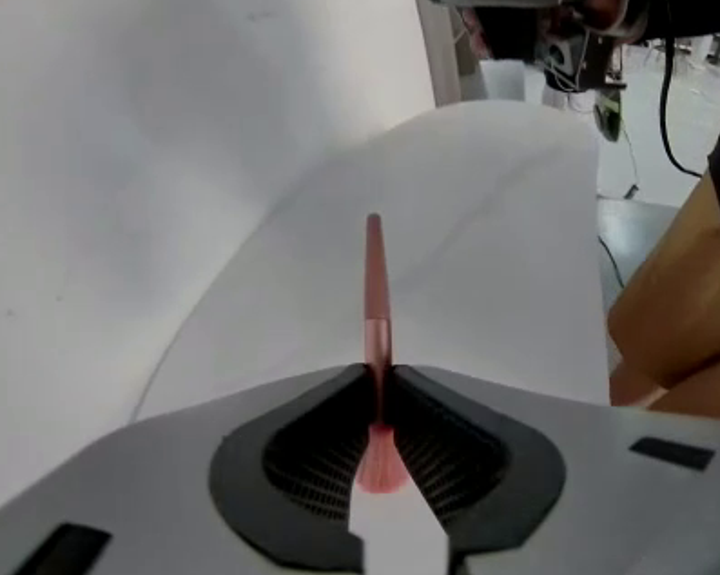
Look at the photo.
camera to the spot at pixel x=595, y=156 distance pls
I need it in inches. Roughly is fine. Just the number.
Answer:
14
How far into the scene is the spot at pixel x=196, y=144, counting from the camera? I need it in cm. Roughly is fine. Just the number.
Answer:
35
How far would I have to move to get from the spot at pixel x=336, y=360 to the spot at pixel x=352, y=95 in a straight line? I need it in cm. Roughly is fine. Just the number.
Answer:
68
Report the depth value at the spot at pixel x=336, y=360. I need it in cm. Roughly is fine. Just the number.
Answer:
31
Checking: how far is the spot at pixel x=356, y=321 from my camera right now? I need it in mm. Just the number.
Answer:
331
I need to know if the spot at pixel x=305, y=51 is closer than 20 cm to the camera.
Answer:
no
